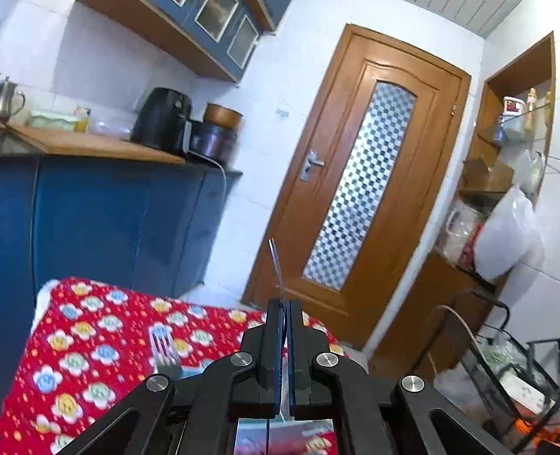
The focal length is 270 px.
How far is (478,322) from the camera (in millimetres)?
644

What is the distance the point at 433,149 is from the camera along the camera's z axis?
1363 mm

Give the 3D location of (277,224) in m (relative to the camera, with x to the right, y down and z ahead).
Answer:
(-0.014, -0.019, 1.613)

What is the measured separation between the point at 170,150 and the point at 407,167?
4.130 ft

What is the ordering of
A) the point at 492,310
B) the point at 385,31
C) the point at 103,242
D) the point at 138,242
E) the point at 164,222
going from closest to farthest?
the point at 492,310 < the point at 103,242 < the point at 138,242 < the point at 164,222 < the point at 385,31

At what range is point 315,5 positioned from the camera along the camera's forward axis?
1.361 meters

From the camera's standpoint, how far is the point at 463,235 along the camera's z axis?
108.6 centimetres

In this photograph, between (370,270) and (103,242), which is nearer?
(103,242)

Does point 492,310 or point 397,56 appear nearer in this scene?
point 492,310

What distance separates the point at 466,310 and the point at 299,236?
103.1 cm

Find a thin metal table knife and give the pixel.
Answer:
[276,267]

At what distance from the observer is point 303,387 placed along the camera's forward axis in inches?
2.76

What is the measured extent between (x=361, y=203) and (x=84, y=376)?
1.494 meters

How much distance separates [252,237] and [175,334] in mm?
1262

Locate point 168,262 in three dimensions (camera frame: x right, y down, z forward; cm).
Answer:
(-53.2, 16.6, 121.5)

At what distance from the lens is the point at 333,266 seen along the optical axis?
5.224 ft

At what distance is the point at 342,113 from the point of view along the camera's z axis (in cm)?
145.1

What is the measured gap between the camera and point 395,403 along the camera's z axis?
60 mm

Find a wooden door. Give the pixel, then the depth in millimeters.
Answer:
[359,179], 1493 millimeters
